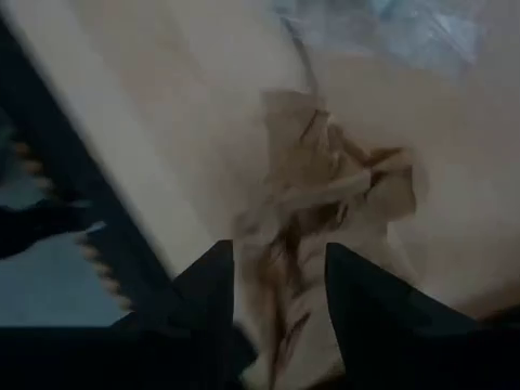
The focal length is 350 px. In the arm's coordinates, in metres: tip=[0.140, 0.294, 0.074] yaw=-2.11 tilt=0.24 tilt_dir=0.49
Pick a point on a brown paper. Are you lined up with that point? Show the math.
Brown paper: at (328, 207)
Going straight down, the gripper lands at: (293, 200)
Gap right in the image ≈ 0.018 m
Gap up in the image ≈ -0.003 m
Image right, in the arm's axes = (cos(yaw), sin(yaw)) = (cos(-2.11), sin(-2.11)) = (-0.513, -0.858)
Image up, in the arm's axes = (-sin(yaw), cos(yaw)) = (0.858, -0.513)
Move = gap right × image right + gap up × image up = 0.018 × (-0.513, -0.858) + (-0.003) × (0.858, -0.513) = (-0.012, -0.014) m
Target = tip + move = (0.140, 0.294) + (-0.012, -0.014) = (0.128, 0.280) m
Distance to move = √((-0.012)² + (-0.014)²) = 0.018 m
Lined up (within 0.02 m)? 0.018 < 0.02, so yes
